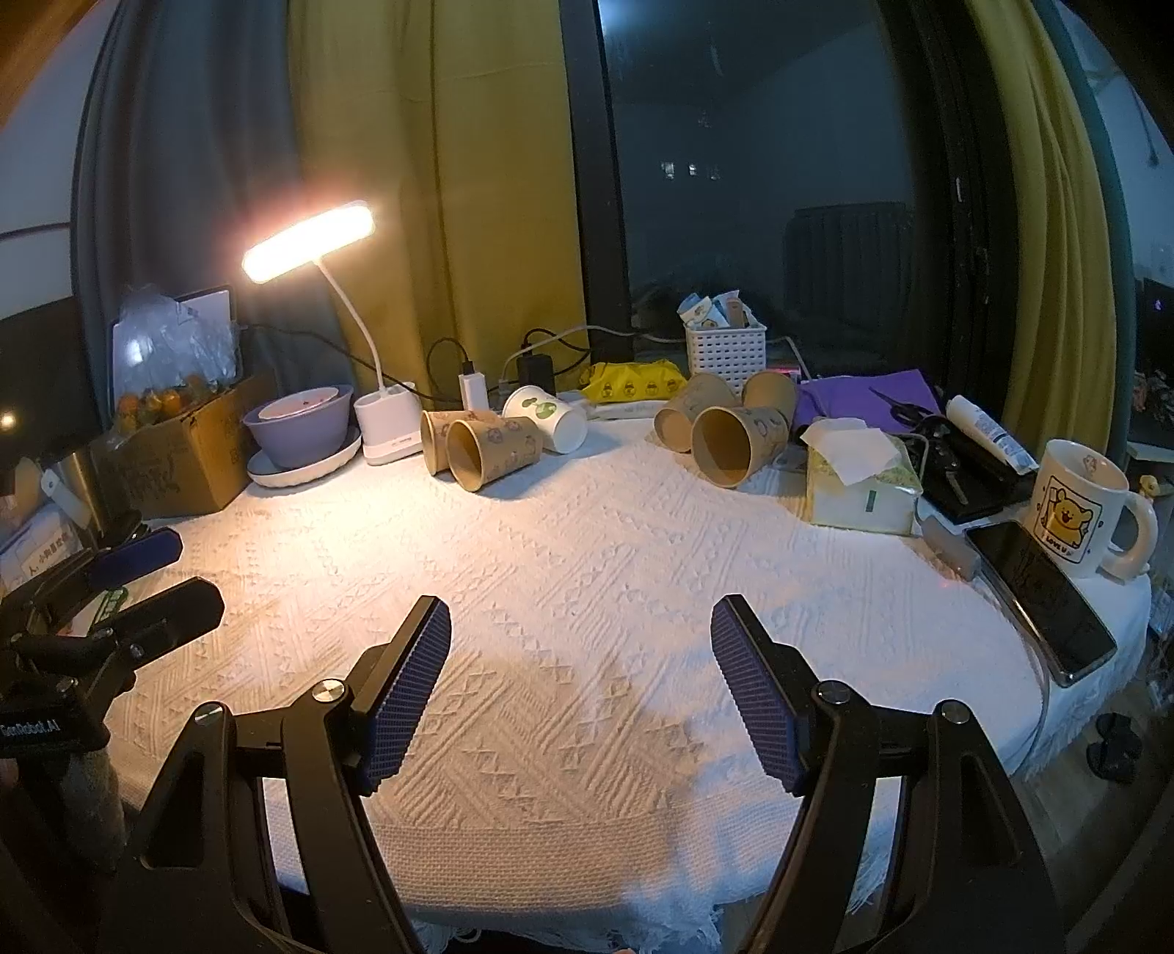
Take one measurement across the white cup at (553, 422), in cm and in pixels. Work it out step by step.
True span: about 10.1 cm
Edges: (507, 399), (584, 438)
Span in the image = sqrt((584 - 507)^2 + (438 - 399)^2) = 86 px
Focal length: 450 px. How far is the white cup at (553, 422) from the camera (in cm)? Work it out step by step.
Depth = focal length * true span / span in the image = 450 * 10.1 / 86 = 52.8 cm
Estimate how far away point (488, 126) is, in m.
0.43
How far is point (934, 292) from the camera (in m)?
0.75
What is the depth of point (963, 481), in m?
0.31
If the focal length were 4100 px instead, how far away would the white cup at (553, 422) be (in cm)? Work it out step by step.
Depth = focal length * true span / span in the image = 4100 * 10.1 / 86 = 481.5 cm
